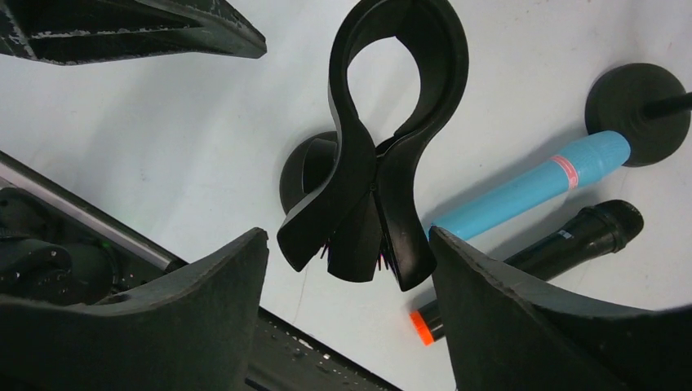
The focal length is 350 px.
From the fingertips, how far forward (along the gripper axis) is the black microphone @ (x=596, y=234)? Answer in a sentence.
The forward distance from the fingertips along the approach axis to the black microphone @ (x=596, y=234) is 99 millimeters.
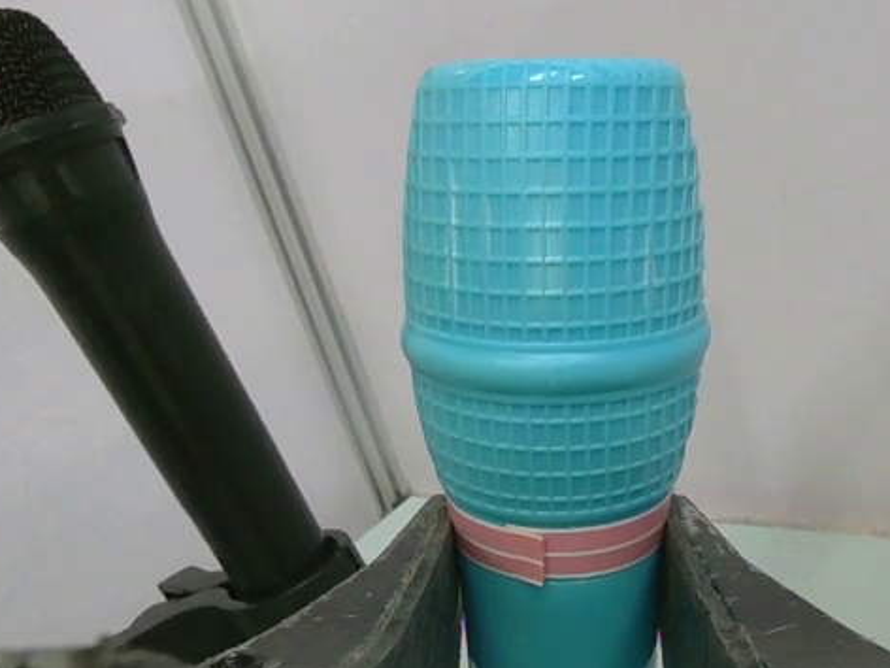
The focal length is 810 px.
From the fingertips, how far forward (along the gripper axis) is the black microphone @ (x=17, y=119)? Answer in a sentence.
The forward distance from the fingertips along the approach axis to the black microphone @ (x=17, y=119) is 115 millimeters.
